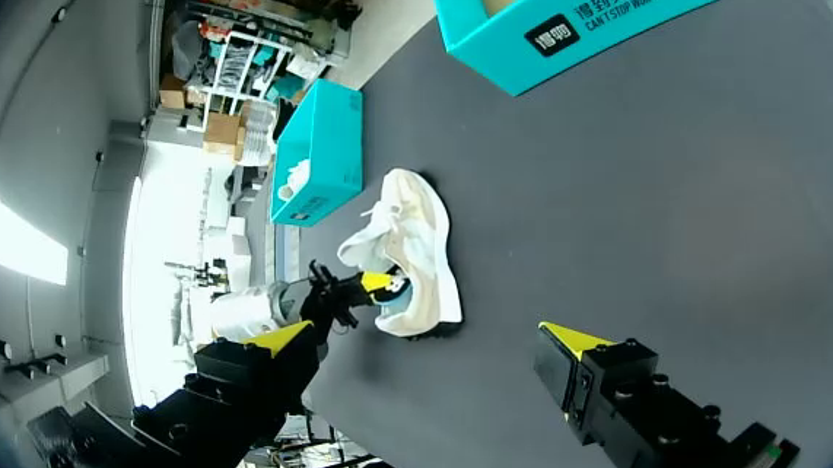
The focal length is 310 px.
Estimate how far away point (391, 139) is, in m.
0.651
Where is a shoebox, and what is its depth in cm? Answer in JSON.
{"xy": [321, 133], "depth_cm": 67.3}
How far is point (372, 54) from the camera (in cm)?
260.1
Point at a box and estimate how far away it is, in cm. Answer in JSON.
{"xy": [221, 140], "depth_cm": 237.0}
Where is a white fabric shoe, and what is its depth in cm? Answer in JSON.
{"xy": [404, 235], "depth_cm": 44.7}
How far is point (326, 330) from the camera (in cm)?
43.2
